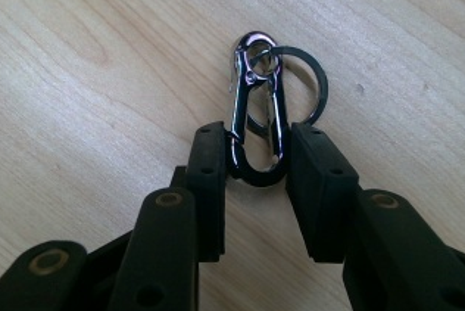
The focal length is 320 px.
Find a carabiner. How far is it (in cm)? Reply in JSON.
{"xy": [247, 80], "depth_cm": 9.3}
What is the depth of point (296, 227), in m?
0.11
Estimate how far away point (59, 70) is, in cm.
11.0
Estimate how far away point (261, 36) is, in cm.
10.2
